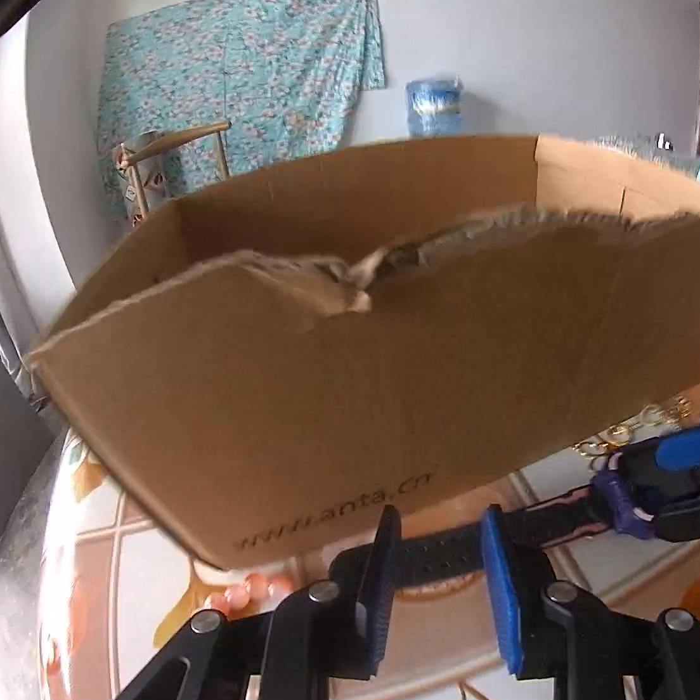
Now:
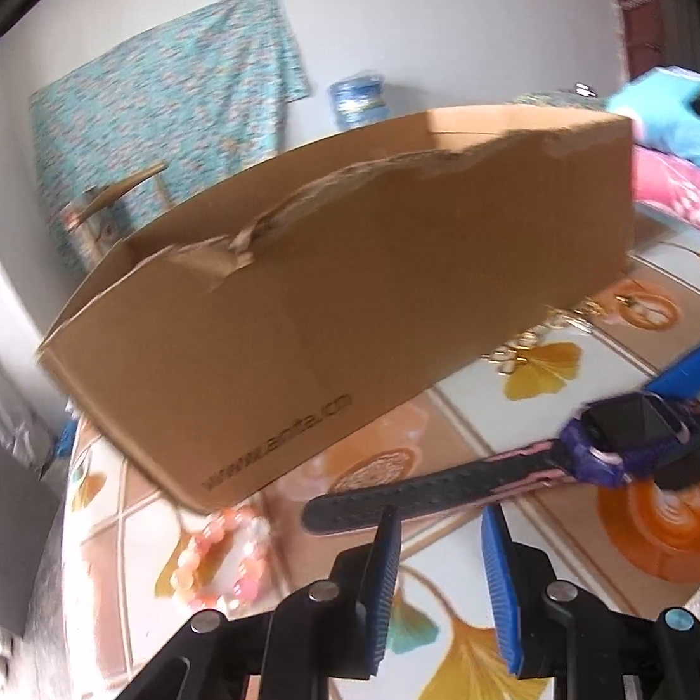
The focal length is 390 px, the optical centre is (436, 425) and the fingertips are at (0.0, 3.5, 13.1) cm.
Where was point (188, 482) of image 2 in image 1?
[213, 539]
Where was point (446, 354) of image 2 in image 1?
[539, 438]
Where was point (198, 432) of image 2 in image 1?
[239, 487]
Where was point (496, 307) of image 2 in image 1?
[599, 393]
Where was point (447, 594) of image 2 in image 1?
out of view
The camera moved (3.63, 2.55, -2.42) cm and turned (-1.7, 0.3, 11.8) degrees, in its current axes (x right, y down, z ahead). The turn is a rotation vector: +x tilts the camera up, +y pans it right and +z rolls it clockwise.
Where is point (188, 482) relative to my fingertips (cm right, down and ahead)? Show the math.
In image 1: (213, 539)
Lens distortion: too large to triangulate
Estimated depth ≈ 14.1 cm
Right of the camera ≈ -10.5 cm
Down from the camera ≈ 2.4 cm
From the fingertips = (right, down, depth) - fingertips = (-10.5, 2.4, 14.1) - (0.0, 3.5, 13.1) = (-10.5, -1.1, 1.0) cm
Between the fingers? no
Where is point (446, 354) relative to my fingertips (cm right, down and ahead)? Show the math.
In image 1: (539, 438)
Lens distortion: small
With the camera's turn undone = (539, 438) rotated by (1.7, -0.3, -11.8) degrees = (536, 405)
Parallax in x = 536 - 446 = 90 px
Pixels from centre = 536 - 436 = 100 px
Depth = (focal length × move right - pixels from centre × move ahead) / parallax = (390 × 3.63 - 100 × (-2.42)) / 90 = (1415.7 - (-242)) / 90 = 1657.7 / 90 = 18.4 cm
Right of the camera = (x - centre x) × depth / focal length = (446 - 436) × 18.4 / 390 = 0.5 cm
Down from the camera = (y - centre y) × depth / focal length = (354 - 425) × 18.4 / 390 = -3.3 cm
From the fingertips = (right, down, depth) - fingertips = (0.5, -3.3, 18.4) - (0.0, 3.5, 13.1) = (0.5, -6.8, 5.3) cm
Between the fingers? no
